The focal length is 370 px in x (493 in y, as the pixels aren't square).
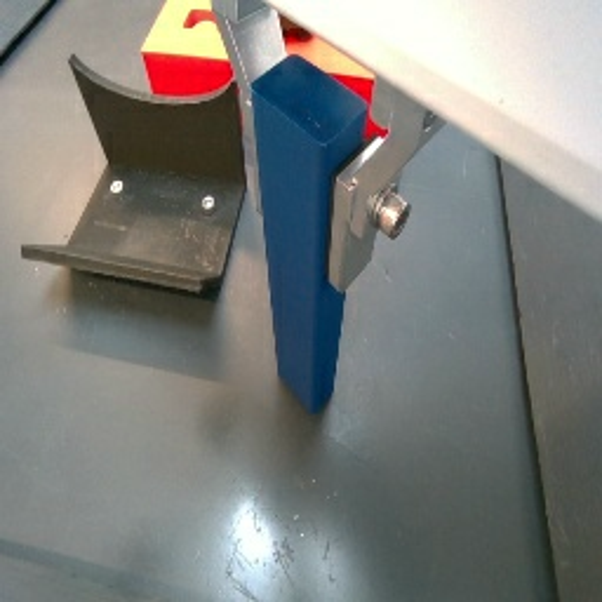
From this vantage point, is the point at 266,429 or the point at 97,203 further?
the point at 97,203

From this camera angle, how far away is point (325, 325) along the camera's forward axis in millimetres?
176

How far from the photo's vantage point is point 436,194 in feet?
0.998

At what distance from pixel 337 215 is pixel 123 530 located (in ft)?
0.572

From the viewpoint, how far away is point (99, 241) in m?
0.273

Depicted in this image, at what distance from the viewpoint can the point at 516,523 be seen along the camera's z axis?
0.657ft

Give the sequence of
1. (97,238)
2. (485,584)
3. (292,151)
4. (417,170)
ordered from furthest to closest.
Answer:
(417,170) → (97,238) → (485,584) → (292,151)

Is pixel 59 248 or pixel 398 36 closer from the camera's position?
pixel 398 36

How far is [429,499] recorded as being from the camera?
0.205 metres

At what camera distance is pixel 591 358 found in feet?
0.671

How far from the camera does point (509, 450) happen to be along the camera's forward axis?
21.7 centimetres

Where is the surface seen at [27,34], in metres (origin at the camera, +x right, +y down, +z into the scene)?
(-0.298, -0.223, 0.406)

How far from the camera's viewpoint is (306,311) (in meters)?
0.167

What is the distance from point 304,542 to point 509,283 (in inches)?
7.84

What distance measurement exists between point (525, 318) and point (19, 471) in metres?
0.321

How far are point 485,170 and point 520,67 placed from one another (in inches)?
11.47

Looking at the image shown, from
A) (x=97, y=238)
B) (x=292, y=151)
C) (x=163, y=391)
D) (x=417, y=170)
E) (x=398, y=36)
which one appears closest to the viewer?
(x=398, y=36)

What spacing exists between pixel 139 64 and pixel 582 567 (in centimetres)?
46.2

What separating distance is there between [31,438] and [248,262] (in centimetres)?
15.9

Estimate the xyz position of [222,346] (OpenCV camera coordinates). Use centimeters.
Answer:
(-4.8, 2.3, 24.4)

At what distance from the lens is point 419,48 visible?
0.230ft

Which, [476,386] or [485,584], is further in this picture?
[476,386]

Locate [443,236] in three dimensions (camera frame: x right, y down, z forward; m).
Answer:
(0.116, -0.038, 0.286)
